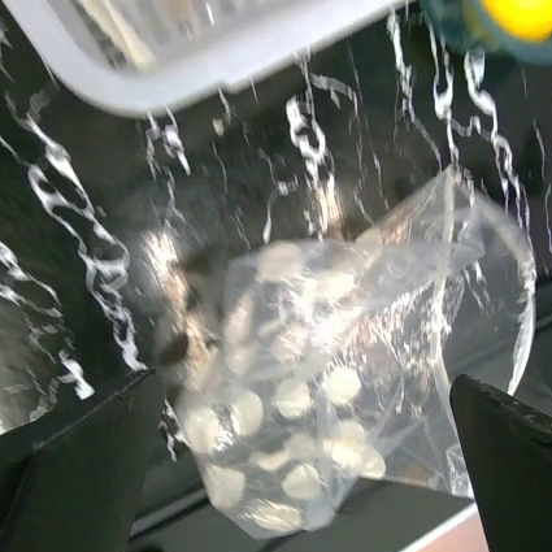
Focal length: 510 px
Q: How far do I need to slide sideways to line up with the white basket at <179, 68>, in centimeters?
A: Maybe 5.6 centimeters to the left.
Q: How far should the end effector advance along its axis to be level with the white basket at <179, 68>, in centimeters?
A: The white basket at <179, 68>: 13.7 centimeters.
